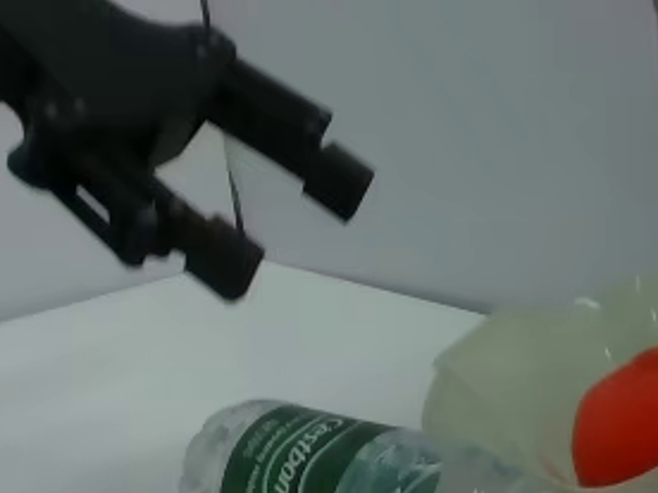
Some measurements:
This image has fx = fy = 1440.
Question: Which sits further from the lens, the plate located at (544, 360) or the surface at (392, 482)?
Answer: plate located at (544, 360)

Question: At what distance from the camera does the surface at (175, 298) appear, in cm? Number only.
Answer: 94.1

Question: which is nearer, the surface at (528, 82) or the surface at (137, 72)
Answer: surface at (137, 72)

